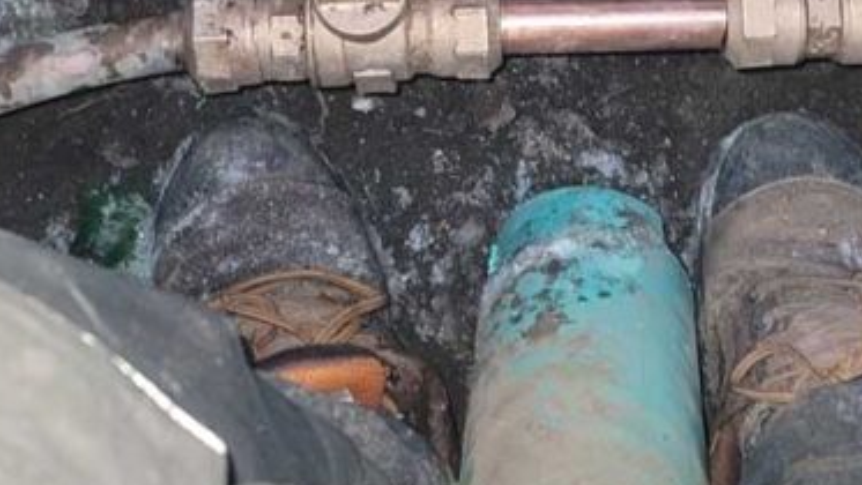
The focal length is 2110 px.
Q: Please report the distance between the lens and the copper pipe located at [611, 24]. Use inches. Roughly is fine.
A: 41 in
